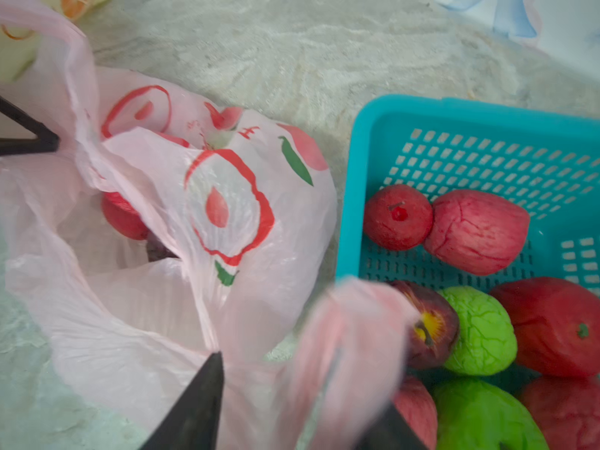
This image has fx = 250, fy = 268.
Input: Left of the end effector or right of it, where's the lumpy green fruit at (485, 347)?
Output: Right
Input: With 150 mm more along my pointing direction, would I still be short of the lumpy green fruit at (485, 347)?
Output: No
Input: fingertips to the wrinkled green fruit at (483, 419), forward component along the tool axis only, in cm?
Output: 3.9 cm
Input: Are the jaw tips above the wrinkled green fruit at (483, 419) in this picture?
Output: Yes
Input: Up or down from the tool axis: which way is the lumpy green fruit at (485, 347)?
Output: Down
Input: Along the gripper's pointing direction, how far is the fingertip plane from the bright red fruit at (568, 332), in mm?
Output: 73 mm
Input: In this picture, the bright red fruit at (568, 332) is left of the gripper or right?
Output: Right
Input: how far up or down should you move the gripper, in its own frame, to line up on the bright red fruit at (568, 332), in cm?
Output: Down by 6.1 cm
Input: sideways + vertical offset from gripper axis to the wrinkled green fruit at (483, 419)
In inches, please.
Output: Right by 5.3 in, down by 4.1 in
